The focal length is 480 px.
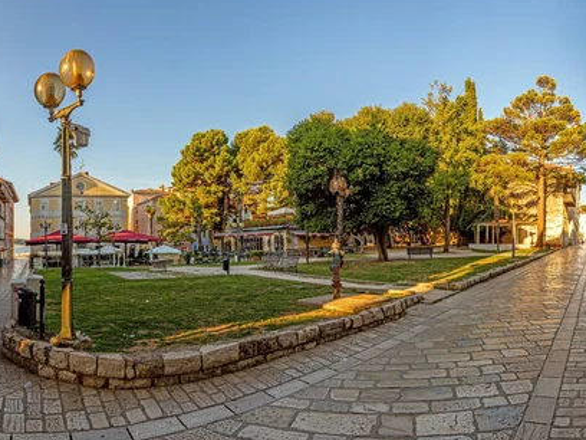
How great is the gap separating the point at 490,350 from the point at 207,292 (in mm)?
7586

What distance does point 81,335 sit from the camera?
6227 millimetres

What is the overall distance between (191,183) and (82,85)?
37.2 meters

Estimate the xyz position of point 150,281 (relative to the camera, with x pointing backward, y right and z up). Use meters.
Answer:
(-16.64, -5.07, -2.16)

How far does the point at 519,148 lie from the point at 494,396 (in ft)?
110

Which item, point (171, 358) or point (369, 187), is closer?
point (171, 358)

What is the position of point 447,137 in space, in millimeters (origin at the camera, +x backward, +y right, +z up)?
(-34537, 10834, 5836)

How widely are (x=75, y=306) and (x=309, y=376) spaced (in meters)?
6.35

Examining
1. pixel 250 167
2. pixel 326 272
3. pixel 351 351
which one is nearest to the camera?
pixel 351 351

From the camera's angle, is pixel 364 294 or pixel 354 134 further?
pixel 354 134

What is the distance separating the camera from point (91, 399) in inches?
185

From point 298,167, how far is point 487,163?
53.8 ft

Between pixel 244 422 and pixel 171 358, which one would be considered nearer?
pixel 244 422

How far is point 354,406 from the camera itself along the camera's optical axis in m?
4.64

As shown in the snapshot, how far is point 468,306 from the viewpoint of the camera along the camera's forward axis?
10.5 metres

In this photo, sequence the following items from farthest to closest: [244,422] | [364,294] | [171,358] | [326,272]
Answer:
[326,272]
[364,294]
[171,358]
[244,422]

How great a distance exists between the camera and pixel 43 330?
639 centimetres

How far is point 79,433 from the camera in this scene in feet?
13.2

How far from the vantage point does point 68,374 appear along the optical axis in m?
5.08

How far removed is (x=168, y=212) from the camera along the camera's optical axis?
41880mm

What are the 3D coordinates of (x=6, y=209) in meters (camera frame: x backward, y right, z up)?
(-56.66, -35.29, 1.33)

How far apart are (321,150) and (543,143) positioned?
1844 centimetres

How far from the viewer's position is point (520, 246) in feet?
149
